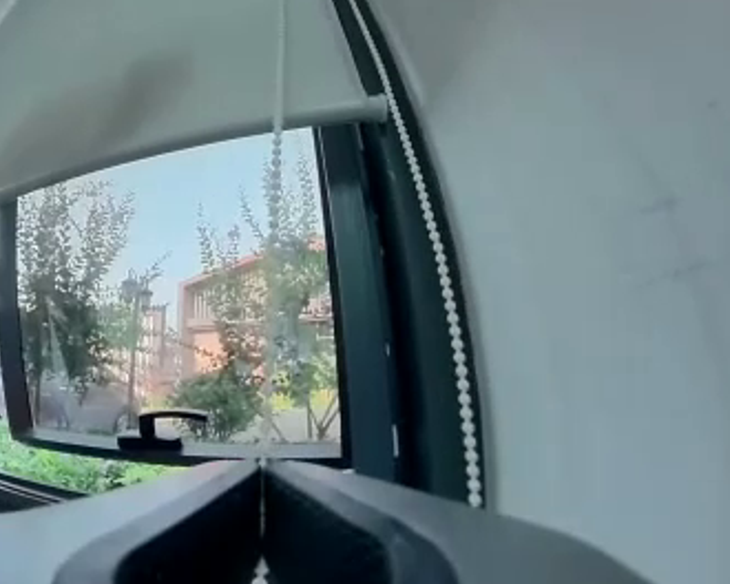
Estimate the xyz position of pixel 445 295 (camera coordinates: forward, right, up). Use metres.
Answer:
(0.231, 0.054, -0.002)

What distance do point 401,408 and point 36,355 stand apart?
65.4 centimetres

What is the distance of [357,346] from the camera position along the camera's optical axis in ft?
0.833

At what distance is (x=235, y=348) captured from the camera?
466 millimetres

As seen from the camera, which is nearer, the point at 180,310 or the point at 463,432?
the point at 463,432

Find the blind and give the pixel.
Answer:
[155,67]

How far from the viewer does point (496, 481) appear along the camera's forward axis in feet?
0.614

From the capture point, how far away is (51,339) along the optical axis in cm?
42.7

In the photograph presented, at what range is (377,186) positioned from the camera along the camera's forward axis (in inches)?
11.30

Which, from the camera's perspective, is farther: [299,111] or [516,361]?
[299,111]

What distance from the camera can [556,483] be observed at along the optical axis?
0.430ft

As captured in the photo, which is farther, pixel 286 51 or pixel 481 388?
pixel 286 51

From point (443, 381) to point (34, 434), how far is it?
719mm

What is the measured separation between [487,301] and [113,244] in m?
0.562

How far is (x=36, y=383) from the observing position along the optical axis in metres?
0.415

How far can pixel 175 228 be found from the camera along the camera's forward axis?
470 millimetres

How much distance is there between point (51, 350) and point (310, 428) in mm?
494

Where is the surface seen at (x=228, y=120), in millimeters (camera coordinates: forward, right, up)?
(262, -114, 157)
